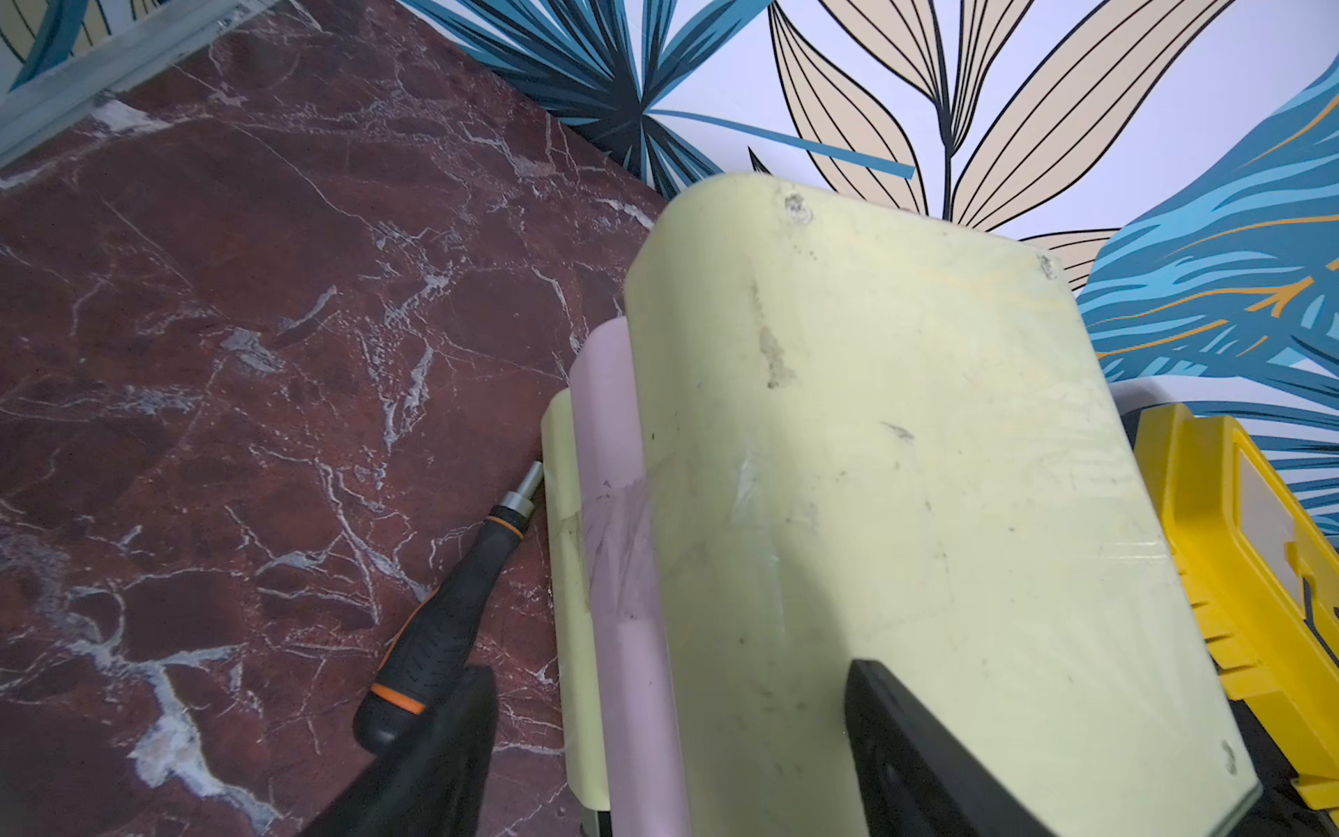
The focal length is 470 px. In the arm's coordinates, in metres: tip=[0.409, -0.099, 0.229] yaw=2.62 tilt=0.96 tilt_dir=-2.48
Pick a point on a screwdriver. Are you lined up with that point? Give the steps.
Screwdriver: pixel (420, 669)
Where the gripper would land if lowered vertically: (494, 644)
Error right in the picture ≈ -0.038 m
Error up in the picture ≈ -0.008 m
Picture right, in the arm's axes = (cos(yaw), sin(yaw)) = (cos(2.62), sin(2.62)) = (-0.867, 0.498)
Picture up, in the arm's axes = (-sin(yaw), cos(yaw)) = (-0.498, -0.867)
Move = error right × picture right + error up × picture up = -0.038 × (-0.867, 0.498) + (-0.008) × (-0.498, -0.867) = (0.037, -0.012) m
New position = tip + move = (0.409, -0.099) + (0.037, -0.012) = (0.446, -0.111) m
Length of the move = √(0.037² + (-0.012)²) = 0.039 m
Lined up (within 0.02 m)? 0.039 ≥ 0.02, so no
